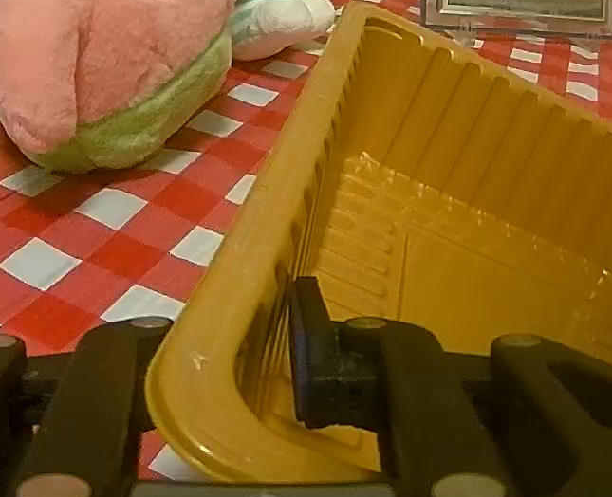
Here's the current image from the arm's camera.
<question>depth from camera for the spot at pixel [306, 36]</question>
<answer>approx. 19.7 inches</answer>
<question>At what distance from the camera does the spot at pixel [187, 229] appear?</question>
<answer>approx. 13.2 inches</answer>
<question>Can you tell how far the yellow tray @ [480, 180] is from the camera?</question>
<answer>approx. 13.5 inches</answer>
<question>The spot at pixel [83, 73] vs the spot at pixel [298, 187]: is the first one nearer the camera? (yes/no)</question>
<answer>no</answer>
